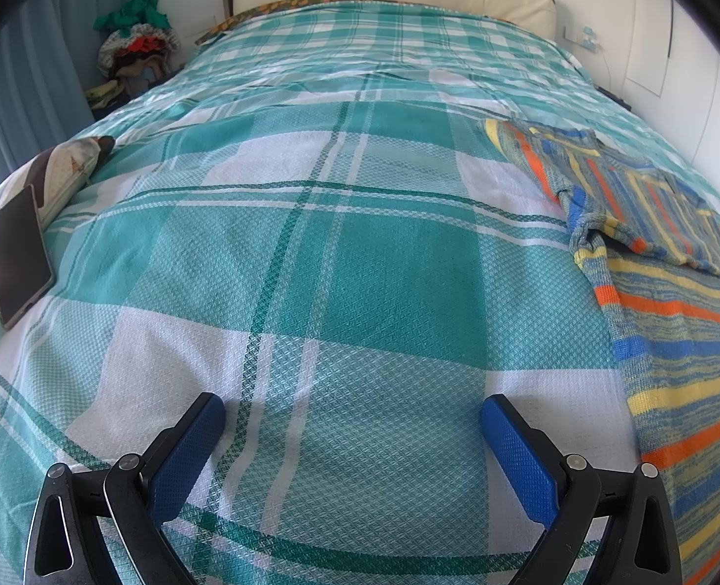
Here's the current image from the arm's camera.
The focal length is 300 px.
Say the depth of the spot at [501, 367]. In centimetres, please. No need to be exact. 10
Tell me the distance between the spot at [250, 95] and the spot at [558, 343]. In centimetres, please. No need to be exact. 44
How far off is the spot at [250, 95] from whoever took this picture? In centimetres, please. No need to be exact. 34
If you stretched a string from the spot at [178, 389] straight to the spot at [275, 374], how long would it be? In centimetres, please. No need to be exact. 4
